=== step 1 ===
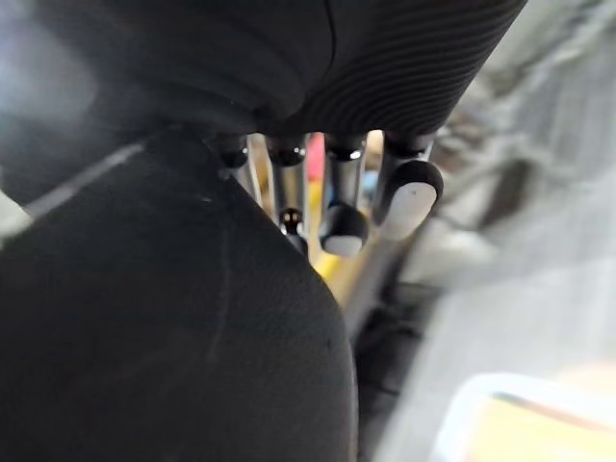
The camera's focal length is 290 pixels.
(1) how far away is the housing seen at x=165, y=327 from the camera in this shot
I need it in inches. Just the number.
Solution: 2
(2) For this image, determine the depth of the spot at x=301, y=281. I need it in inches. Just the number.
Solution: 3
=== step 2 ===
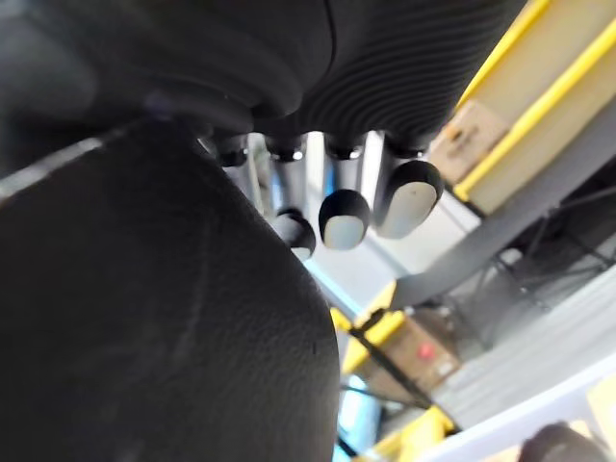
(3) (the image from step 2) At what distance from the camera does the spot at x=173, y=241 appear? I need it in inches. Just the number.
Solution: 2
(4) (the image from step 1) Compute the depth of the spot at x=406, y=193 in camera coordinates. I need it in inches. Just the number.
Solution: 4
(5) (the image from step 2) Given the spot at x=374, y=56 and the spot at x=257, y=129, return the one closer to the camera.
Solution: spot at x=374, y=56
